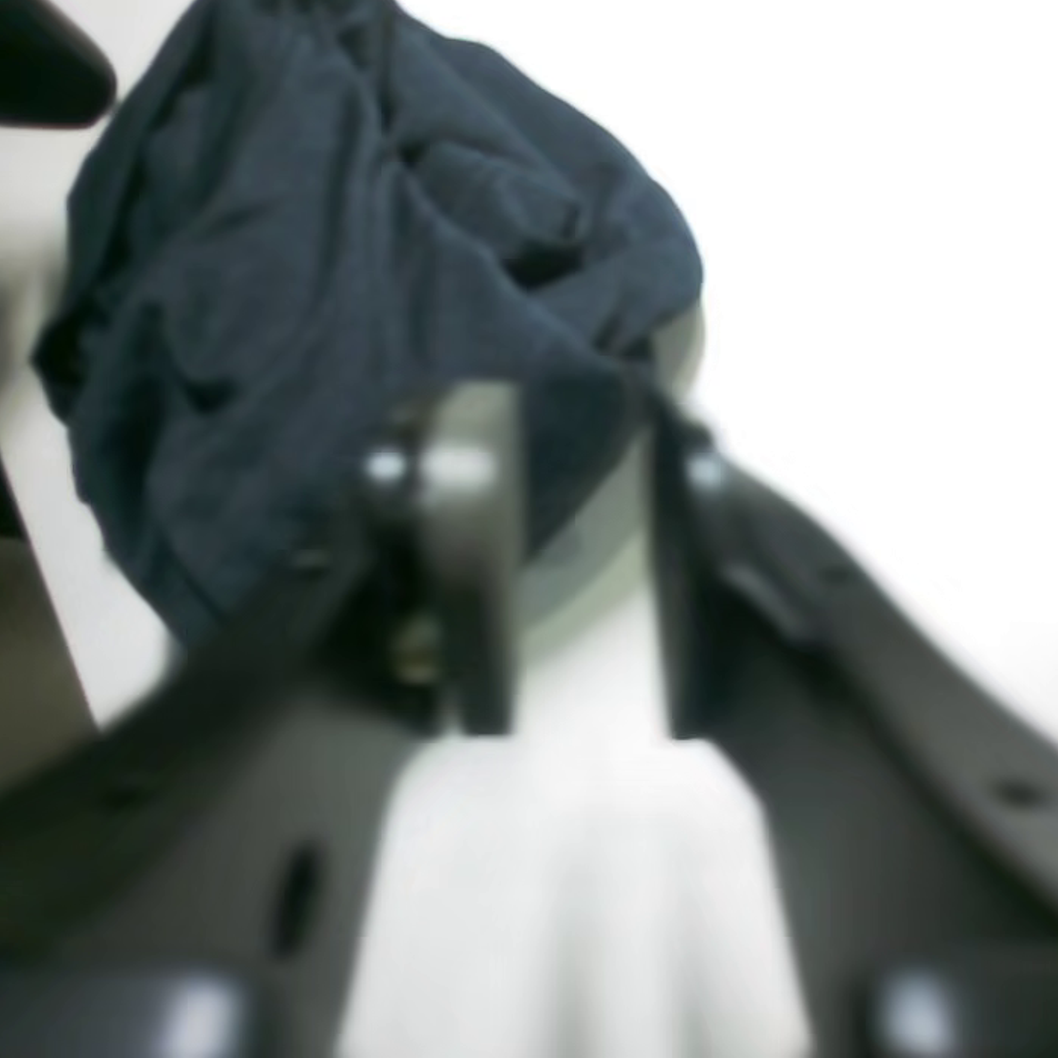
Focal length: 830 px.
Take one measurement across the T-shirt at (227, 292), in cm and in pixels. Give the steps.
Physical span: about 19.1 cm
Edge pixels: (51, 400), (551, 95)
Span in the image = sqrt((551 - 51)^2 + (400 - 95)^2) = 586 px
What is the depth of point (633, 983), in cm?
19.3
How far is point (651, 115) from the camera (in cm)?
23.4
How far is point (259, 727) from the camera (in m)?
0.064
